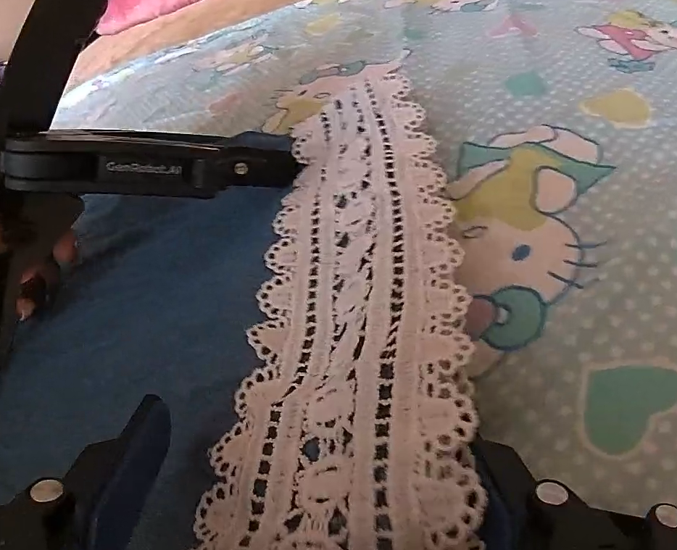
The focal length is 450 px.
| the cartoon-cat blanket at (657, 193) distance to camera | 5 inches |
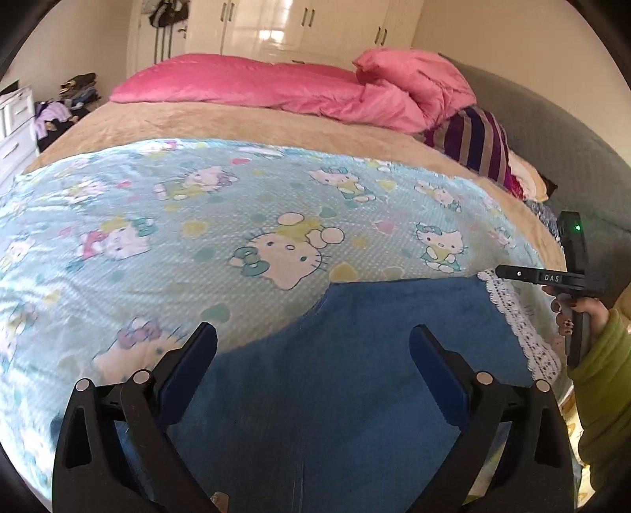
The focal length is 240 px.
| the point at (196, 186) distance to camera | 13 inches |
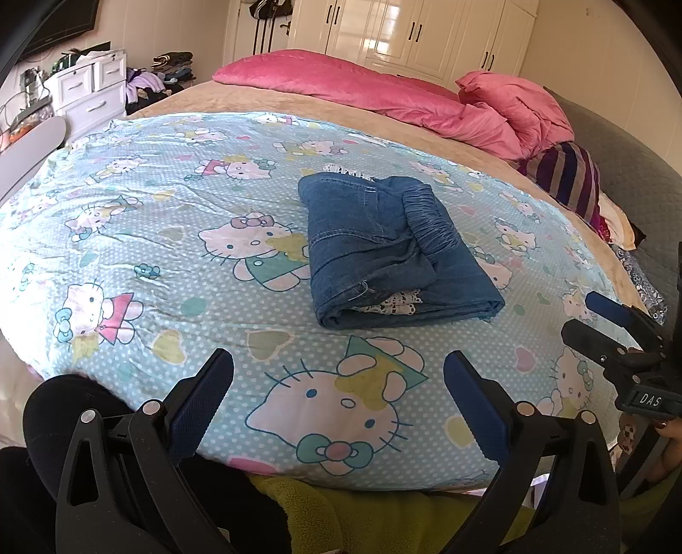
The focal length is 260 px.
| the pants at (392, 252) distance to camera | 8 inches |
